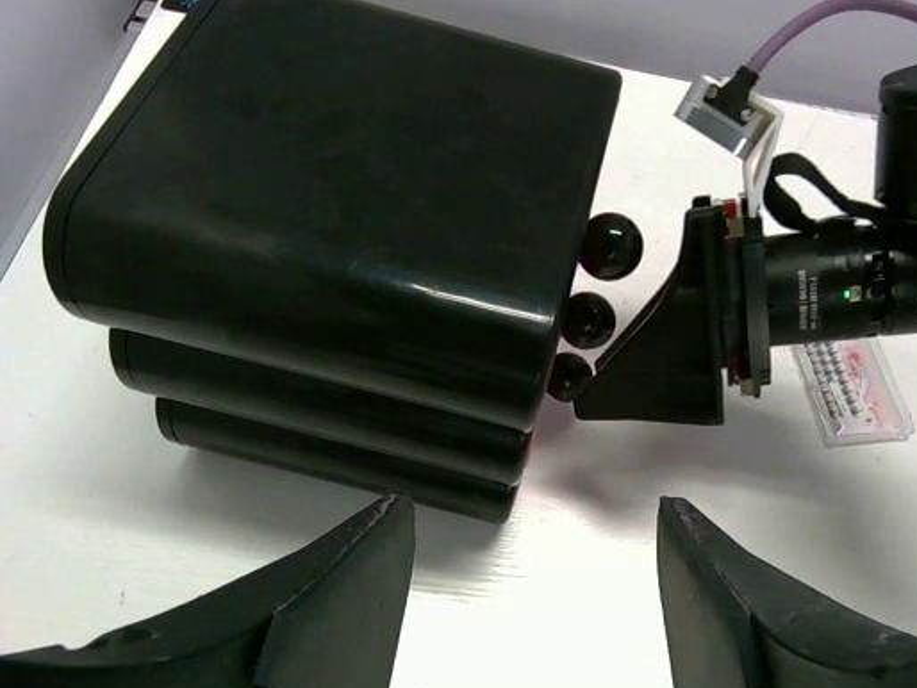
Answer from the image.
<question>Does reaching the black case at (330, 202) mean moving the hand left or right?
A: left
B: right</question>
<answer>A</answer>
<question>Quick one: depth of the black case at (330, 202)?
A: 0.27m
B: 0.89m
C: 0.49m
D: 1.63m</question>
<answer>A</answer>
